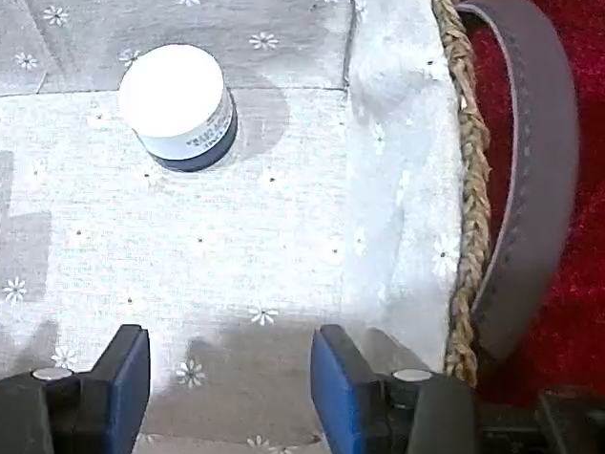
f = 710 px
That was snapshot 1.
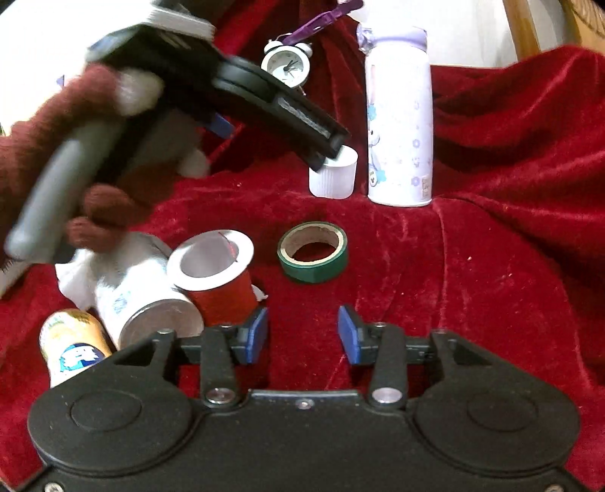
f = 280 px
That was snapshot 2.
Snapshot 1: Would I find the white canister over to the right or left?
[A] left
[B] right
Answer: A
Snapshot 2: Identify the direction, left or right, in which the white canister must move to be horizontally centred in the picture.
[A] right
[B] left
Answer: B
